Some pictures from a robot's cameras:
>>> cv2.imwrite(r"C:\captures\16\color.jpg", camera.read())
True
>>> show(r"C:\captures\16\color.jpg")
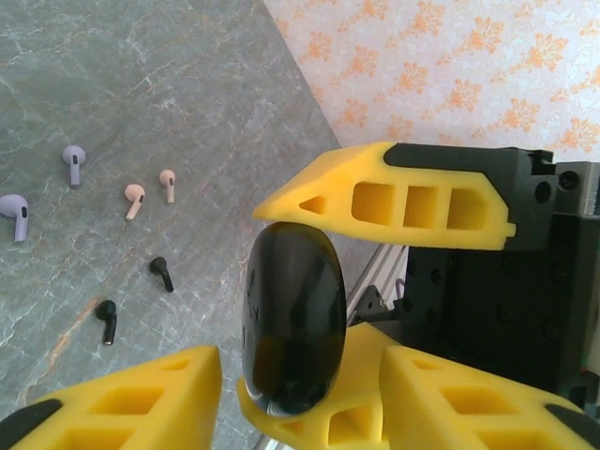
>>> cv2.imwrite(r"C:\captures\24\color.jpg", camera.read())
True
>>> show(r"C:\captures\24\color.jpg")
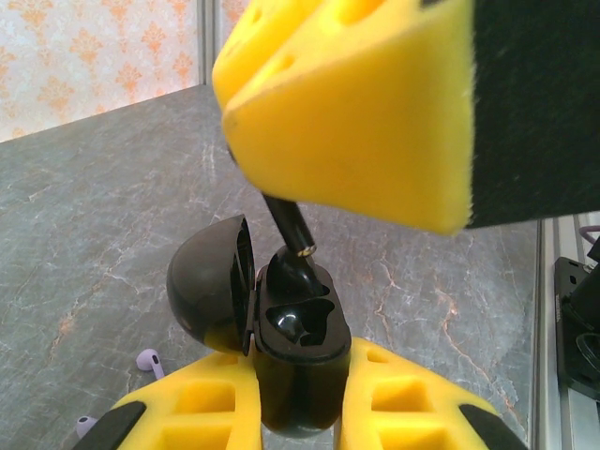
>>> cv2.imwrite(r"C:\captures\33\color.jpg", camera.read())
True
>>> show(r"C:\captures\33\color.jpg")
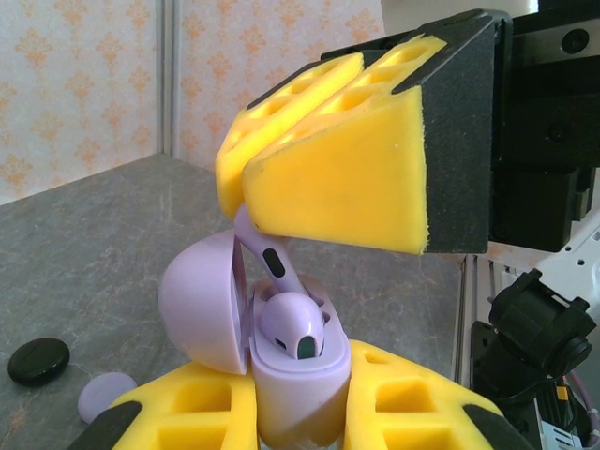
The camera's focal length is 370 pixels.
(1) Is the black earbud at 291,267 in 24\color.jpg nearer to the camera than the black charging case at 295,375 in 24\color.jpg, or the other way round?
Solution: The closer one is the black charging case.
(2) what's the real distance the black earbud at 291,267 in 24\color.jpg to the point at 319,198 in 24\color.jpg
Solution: 35 millimetres
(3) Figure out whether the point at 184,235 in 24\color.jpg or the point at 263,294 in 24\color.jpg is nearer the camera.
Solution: The point at 263,294 in 24\color.jpg, it seems.
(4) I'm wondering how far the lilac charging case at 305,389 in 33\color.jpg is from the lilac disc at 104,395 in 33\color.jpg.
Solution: I'd say 341 millimetres.
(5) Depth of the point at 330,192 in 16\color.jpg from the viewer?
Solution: Around 92 millimetres.
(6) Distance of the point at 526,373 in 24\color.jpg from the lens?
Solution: Looks like 328 millimetres.
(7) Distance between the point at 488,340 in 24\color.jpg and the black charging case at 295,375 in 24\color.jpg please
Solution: approx 347 millimetres
